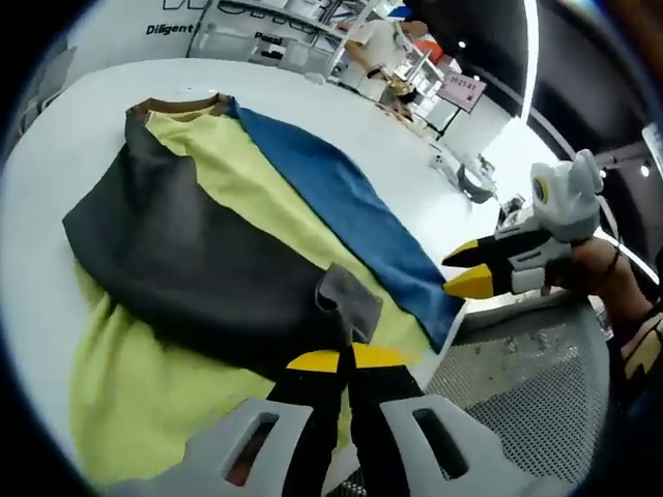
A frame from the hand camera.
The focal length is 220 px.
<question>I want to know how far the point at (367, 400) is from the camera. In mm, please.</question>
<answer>63</answer>
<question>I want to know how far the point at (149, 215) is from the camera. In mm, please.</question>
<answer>99</answer>
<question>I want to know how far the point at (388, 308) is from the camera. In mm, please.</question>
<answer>179</answer>
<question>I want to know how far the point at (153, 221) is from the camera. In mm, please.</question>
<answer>99</answer>
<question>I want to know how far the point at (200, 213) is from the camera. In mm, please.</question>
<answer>135</answer>
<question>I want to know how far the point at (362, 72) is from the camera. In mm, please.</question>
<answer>1090</answer>
